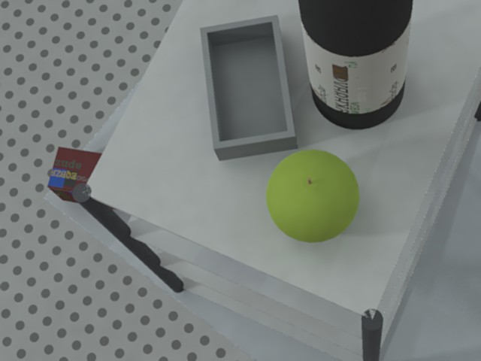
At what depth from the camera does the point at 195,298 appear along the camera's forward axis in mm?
1270

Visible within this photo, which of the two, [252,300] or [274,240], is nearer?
[274,240]

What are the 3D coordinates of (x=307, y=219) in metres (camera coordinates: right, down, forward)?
(0.056, 0.033, 0.741)

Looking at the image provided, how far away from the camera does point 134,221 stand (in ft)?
3.251

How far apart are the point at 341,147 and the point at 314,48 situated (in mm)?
147

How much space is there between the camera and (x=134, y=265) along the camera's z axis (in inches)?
51.11

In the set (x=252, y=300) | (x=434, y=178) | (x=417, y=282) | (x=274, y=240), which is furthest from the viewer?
(x=417, y=282)

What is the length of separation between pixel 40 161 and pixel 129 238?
4.434 feet

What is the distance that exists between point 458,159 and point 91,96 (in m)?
1.273

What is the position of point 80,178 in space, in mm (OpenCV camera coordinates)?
(-231, -3, 1276)

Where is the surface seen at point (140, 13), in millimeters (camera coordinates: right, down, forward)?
(-267, -446, 2374)

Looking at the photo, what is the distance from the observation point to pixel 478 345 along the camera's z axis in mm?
1198

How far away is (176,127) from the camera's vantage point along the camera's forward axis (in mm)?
855

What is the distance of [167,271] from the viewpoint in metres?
1.172

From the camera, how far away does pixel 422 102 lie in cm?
82.9

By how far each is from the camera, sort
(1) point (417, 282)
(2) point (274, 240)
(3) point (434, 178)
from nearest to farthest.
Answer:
(2) point (274, 240)
(3) point (434, 178)
(1) point (417, 282)

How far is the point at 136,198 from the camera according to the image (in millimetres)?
838

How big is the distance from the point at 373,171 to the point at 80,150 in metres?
0.594

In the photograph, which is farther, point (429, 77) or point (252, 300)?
point (252, 300)

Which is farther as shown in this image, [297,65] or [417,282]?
[417,282]

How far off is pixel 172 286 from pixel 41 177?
3.689 feet

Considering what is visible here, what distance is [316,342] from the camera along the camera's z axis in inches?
48.05

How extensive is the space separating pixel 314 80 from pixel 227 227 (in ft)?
0.515
